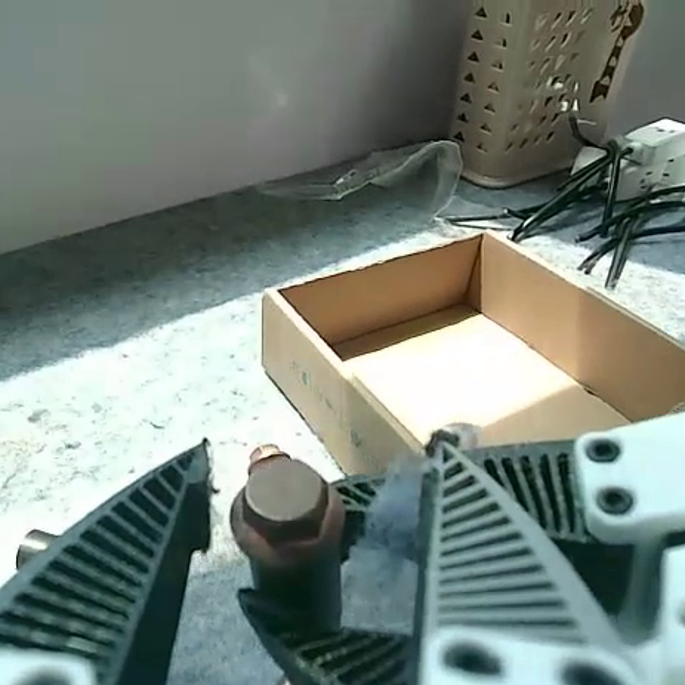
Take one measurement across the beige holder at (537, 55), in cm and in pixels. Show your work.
Actual span: about 13.8 cm
Opposite edges: (457, 93), (614, 93)
Span in the image = 614 - 457 = 157 px
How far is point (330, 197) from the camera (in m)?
0.46
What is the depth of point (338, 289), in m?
0.36
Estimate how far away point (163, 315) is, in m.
0.41
